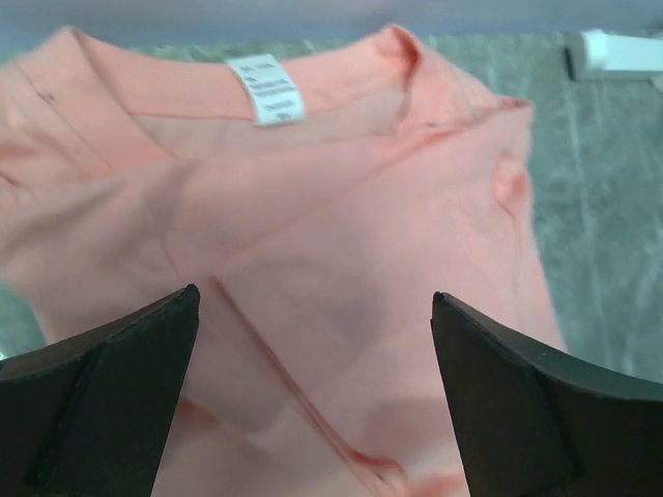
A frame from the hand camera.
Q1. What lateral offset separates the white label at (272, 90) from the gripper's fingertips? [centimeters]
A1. Close to 2.2 cm to the left.

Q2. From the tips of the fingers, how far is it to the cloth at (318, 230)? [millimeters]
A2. My estimate: 44 mm.

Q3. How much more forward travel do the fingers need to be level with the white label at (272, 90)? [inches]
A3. 3.9 in.

